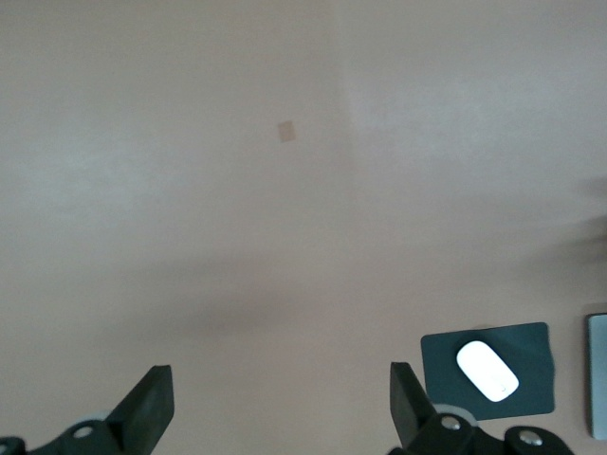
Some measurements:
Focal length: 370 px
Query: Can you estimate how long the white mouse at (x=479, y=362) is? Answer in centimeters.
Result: 10.8
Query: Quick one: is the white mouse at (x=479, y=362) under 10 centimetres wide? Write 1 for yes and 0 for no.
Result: 1
